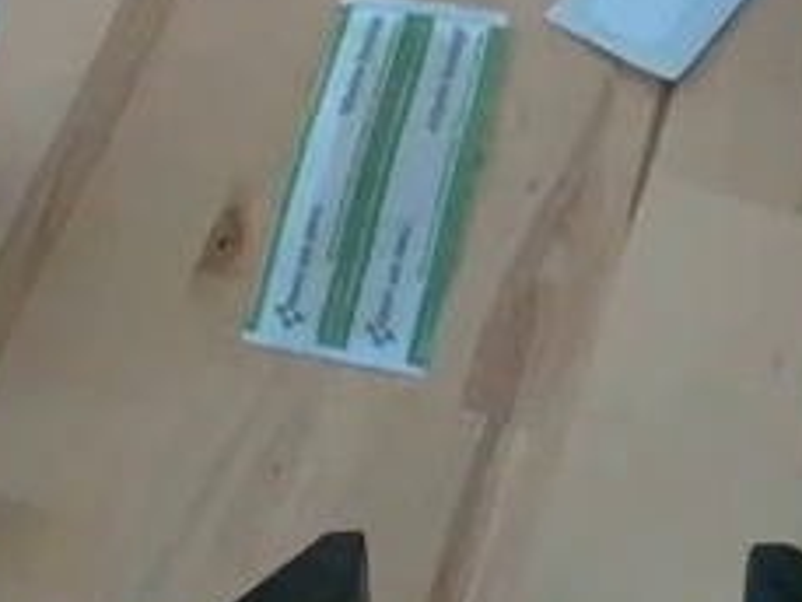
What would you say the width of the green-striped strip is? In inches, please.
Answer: The width across the green-striped strip works out to 1.6 in.
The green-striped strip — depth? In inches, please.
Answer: Seen from the camera, the green-striped strip lies at a depth of 9.7 in.
